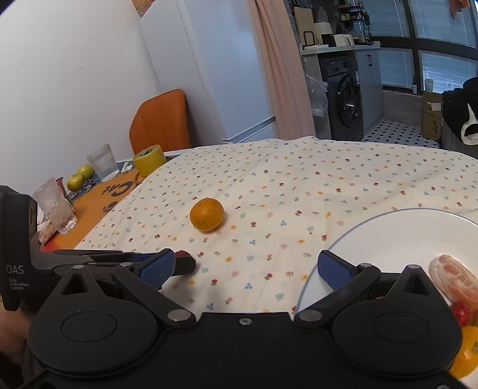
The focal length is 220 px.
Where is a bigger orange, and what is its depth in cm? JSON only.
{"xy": [206, 215], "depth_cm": 26.7}
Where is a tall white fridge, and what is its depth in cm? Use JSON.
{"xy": [203, 48], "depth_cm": 78.4}
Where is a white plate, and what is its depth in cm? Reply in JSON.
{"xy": [392, 241], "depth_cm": 16.5}
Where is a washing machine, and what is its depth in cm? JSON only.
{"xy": [339, 69], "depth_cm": 136.1}
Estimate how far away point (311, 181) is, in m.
0.304
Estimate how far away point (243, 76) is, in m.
0.953
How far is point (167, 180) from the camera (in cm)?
44.4
